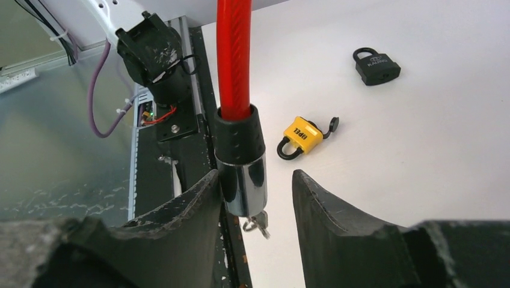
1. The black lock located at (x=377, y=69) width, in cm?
~5 centimeters.
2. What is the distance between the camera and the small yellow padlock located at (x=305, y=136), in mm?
~363 millimeters.
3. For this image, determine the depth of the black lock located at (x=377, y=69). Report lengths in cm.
~41 centimeters.
